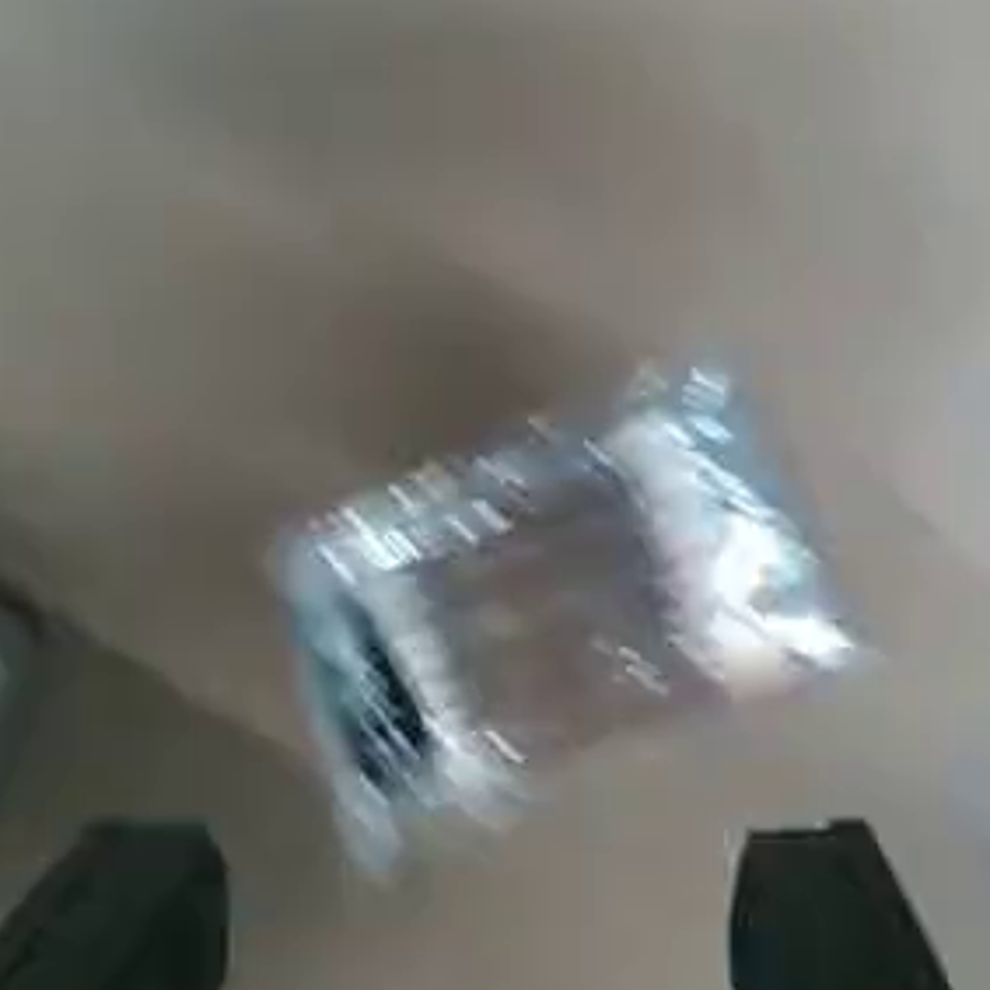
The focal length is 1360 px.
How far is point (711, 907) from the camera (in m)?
0.300
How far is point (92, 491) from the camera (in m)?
0.296
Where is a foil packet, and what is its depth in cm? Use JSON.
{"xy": [575, 582], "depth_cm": 28.8}
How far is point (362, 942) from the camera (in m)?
0.312
